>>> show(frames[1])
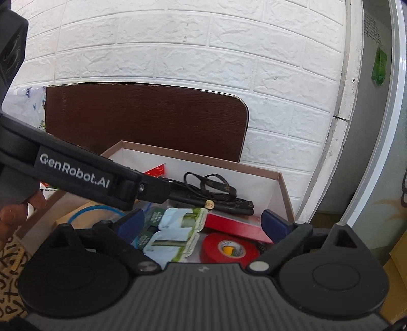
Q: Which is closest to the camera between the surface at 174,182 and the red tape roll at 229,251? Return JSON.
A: {"result": "red tape roll at 229,251"}
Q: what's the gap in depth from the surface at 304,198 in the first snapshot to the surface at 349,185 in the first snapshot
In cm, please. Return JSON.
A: {"result_cm": 92.3}
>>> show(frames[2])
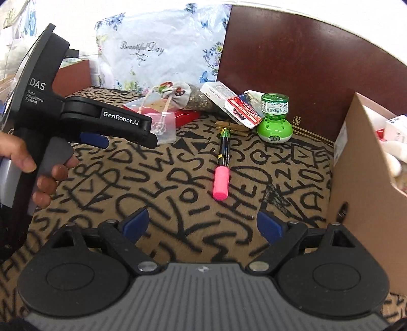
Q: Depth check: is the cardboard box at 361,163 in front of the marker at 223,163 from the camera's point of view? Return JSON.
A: {"result": true}
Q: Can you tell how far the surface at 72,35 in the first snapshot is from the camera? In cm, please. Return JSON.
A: {"result_cm": 29.4}
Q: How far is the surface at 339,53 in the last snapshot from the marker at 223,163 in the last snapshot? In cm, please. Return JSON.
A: {"result_cm": 29.4}
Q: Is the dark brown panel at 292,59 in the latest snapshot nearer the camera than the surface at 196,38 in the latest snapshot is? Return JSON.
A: {"result": true}
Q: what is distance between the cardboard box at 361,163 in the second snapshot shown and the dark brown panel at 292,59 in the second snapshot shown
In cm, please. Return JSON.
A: {"result_cm": 24.2}
